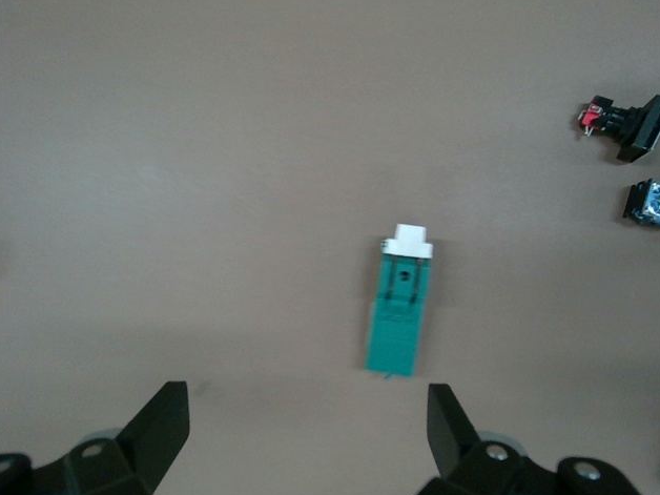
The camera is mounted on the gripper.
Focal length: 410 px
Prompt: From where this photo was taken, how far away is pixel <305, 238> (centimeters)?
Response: 40.1 centimetres

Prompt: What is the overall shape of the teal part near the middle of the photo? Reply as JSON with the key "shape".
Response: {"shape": "rectangular"}

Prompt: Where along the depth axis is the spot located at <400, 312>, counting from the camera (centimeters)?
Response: 35.7 centimetres

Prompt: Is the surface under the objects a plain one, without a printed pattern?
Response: Yes, the surface is plain.

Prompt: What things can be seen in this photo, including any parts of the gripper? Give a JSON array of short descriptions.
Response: ["teal part with a white end", "black part with a red piece at its tip", "small dark part with a shiny bluish face", "two black gripper fingers", "plain greyish surface"]

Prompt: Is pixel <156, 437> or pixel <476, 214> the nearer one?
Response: Pixel <156, 437>

